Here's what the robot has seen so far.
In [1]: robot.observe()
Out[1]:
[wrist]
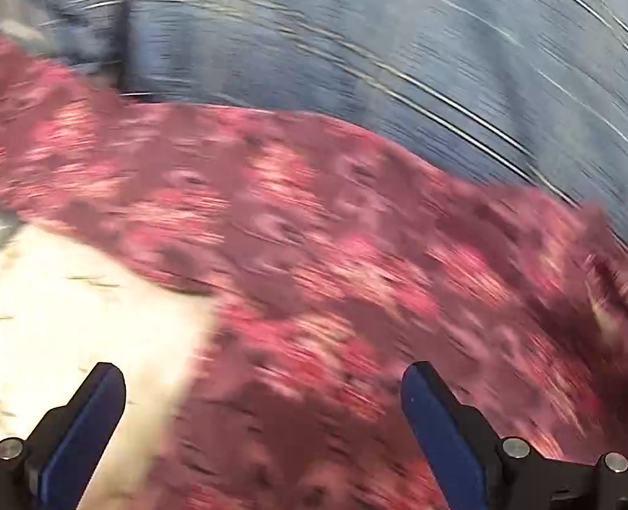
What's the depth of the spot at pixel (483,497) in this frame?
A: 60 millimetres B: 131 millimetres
A
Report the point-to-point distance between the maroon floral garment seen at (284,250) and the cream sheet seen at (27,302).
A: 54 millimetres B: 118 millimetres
B
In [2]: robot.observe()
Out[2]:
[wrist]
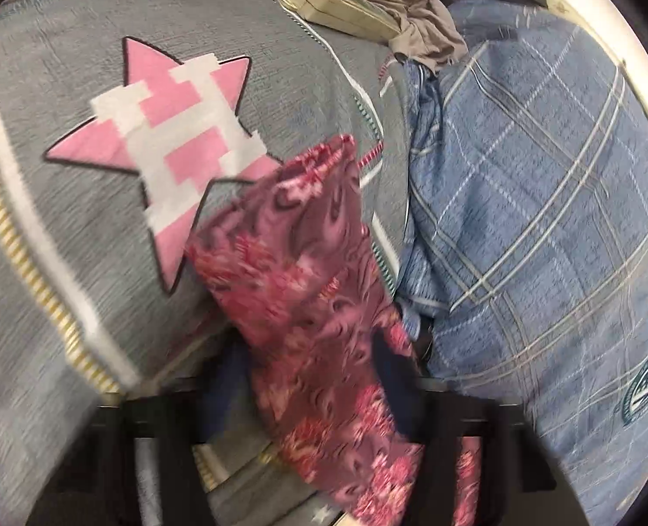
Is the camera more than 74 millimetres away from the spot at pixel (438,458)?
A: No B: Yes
A
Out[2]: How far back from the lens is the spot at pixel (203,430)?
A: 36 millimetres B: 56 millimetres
B
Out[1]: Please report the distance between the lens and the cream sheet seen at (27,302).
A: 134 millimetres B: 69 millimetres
A
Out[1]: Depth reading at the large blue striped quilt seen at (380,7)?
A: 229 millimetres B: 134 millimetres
A
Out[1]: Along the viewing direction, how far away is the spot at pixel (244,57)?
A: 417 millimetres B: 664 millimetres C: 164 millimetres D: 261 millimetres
D
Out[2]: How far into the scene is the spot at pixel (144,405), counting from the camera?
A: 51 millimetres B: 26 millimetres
A
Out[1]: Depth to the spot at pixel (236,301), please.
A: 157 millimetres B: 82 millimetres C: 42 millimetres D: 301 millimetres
A
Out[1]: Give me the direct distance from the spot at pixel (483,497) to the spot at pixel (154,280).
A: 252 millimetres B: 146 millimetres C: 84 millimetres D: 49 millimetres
B
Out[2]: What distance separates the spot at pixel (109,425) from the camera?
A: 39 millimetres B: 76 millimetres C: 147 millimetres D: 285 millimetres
A
